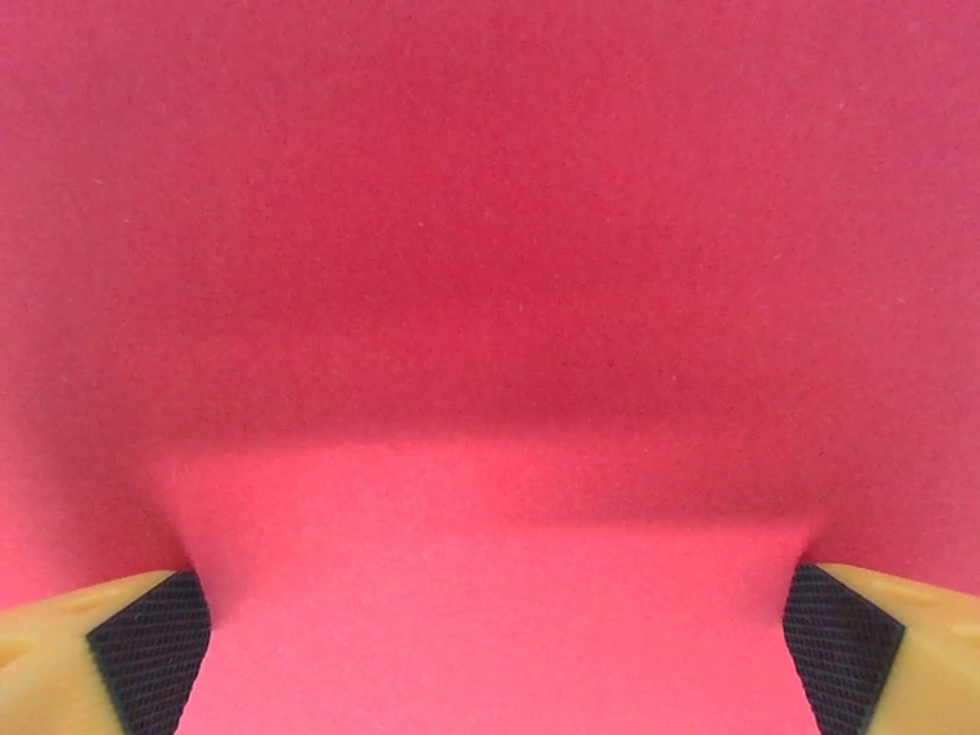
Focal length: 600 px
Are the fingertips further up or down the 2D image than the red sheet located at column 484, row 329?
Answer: Down.
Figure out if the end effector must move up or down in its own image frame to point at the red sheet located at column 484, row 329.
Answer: Up.
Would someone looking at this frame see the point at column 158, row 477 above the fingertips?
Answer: Yes.
